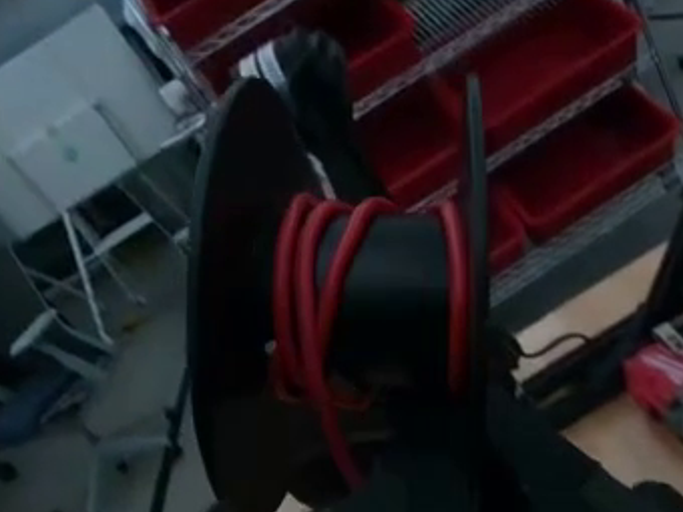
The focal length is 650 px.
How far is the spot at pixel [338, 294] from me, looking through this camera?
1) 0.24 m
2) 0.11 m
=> 2)
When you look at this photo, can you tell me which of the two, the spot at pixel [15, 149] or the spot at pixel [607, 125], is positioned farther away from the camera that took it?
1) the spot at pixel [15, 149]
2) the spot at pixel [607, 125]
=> 1)
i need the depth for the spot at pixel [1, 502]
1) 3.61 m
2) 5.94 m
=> 1)
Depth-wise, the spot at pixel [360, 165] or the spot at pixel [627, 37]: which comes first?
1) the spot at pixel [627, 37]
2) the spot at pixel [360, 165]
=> 2)
